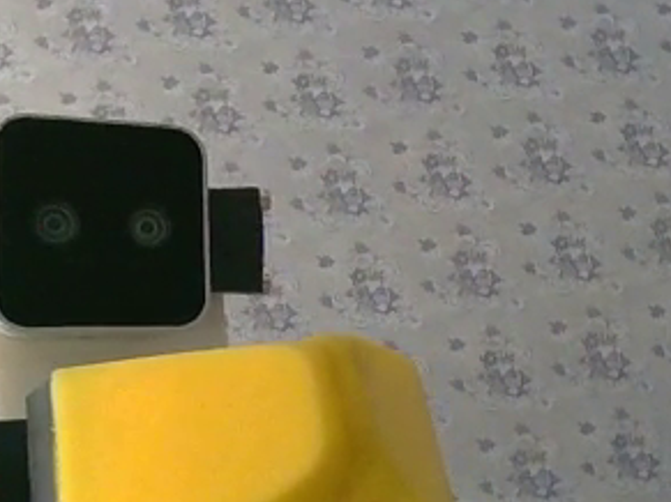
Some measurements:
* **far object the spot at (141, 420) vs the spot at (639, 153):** The spot at (639, 153).
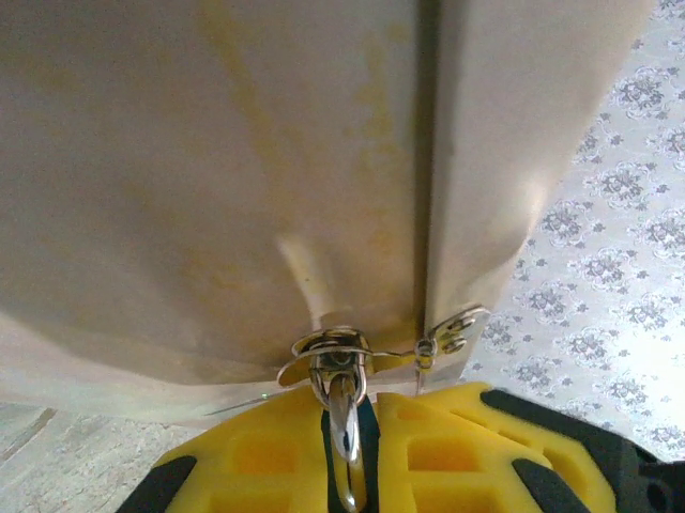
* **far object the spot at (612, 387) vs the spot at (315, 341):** The spot at (612, 387).
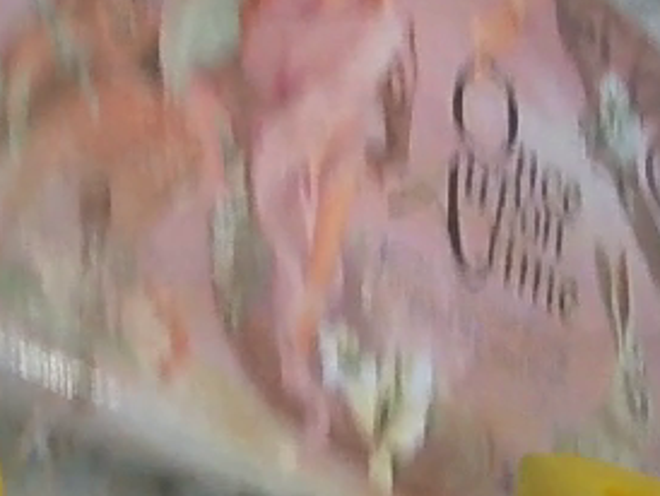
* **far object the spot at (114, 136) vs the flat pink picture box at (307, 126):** The flat pink picture box at (307, 126).
